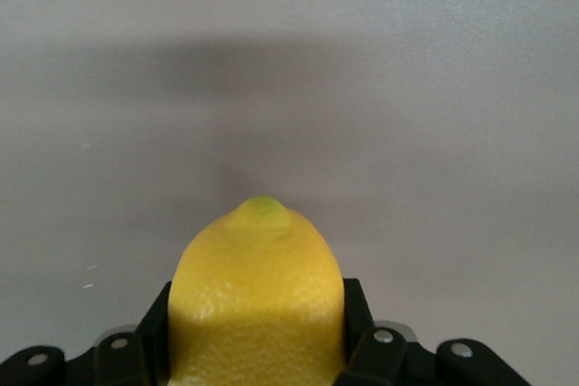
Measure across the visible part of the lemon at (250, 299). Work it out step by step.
Actual size ≈ 5.7 cm
Edge pixels: (169, 299), (342, 299)
Size in the image = 342 - 169 = 173 px
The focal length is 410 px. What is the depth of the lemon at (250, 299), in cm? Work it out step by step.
Depth = focal length × actual size / size in the image = 410 × 5.7 / 173 = 13.5 cm
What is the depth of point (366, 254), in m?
0.25
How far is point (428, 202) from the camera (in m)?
0.24
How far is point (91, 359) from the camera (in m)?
0.11
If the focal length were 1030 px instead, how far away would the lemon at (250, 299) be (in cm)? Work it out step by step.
Depth = focal length × actual size / size in the image = 1030 × 5.7 / 173 = 33.9 cm
